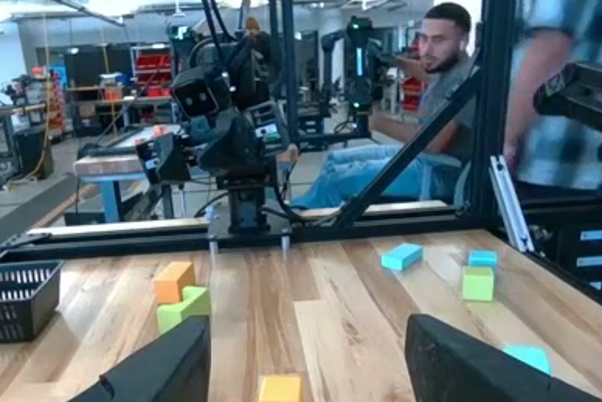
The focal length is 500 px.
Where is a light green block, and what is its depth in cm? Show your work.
Location: (196, 304)
Endpoints: (156, 316), (209, 297)
Size in pixels = √((209 - 156)² + (316 - 297)²) = 56 px
Physical size ≈ 6.0 cm
Depth = focal length × physical size / size in pixels = 500 × 6.0 / 56 = 53.6 cm
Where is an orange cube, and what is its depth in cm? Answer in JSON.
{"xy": [176, 278], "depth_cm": 57.7}
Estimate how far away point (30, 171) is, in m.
4.280
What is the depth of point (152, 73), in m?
3.922
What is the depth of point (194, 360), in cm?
8.7
